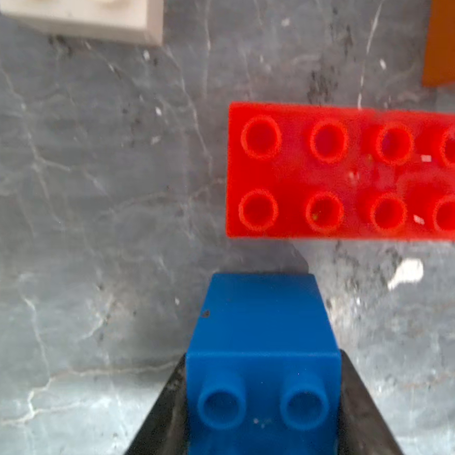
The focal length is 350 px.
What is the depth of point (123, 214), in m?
0.102
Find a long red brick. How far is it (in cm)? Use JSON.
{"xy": [346, 176], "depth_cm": 8.7}
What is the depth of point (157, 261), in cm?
10.5
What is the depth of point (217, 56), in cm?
9.9
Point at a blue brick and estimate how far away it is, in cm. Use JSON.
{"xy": [261, 330], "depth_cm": 7.9}
